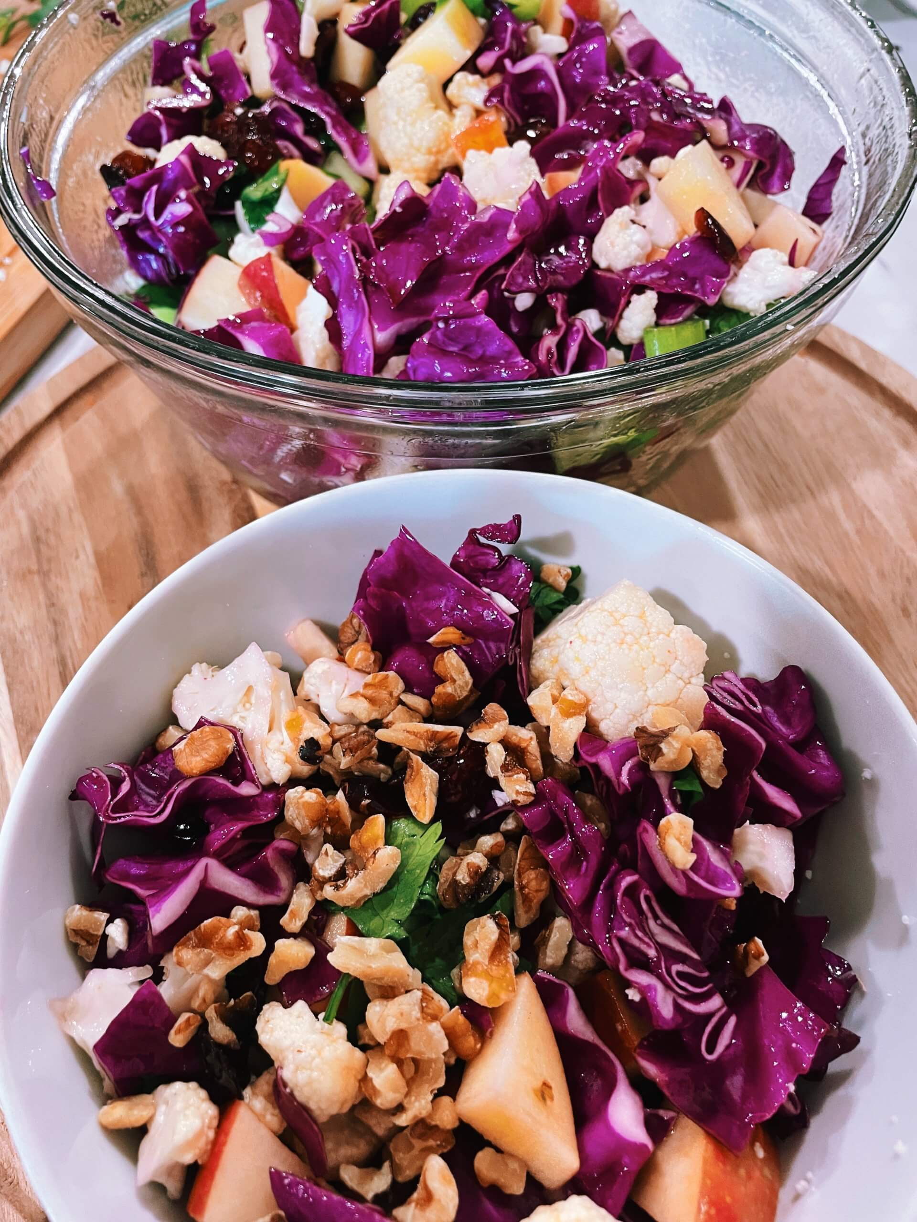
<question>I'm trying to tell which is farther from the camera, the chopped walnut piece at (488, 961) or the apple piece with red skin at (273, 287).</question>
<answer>the apple piece with red skin</answer>
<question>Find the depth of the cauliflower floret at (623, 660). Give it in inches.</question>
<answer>approx. 7.5 in</answer>
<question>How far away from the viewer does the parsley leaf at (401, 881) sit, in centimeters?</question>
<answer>approx. 18.0 cm</answer>
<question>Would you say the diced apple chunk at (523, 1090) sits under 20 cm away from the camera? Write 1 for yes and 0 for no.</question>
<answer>1</answer>
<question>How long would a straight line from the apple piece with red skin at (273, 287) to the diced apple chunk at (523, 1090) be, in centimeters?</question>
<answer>approx. 16.9 cm</answer>
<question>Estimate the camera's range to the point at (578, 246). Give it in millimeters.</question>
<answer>approx. 248 mm</answer>
